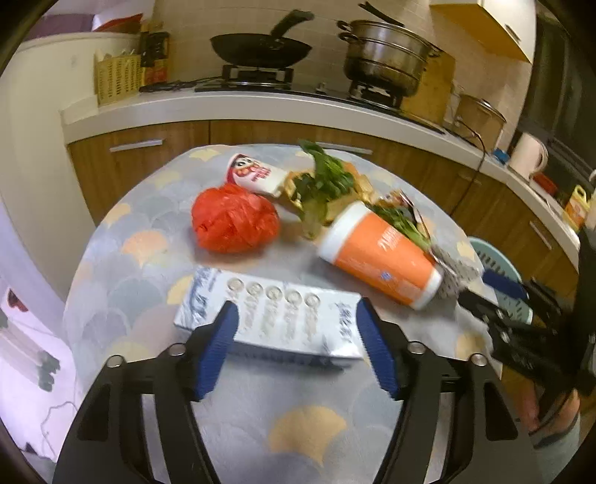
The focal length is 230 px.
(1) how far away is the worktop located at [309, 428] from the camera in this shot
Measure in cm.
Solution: 12.9
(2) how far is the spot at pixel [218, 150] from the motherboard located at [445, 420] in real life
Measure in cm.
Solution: can't see any motherboard
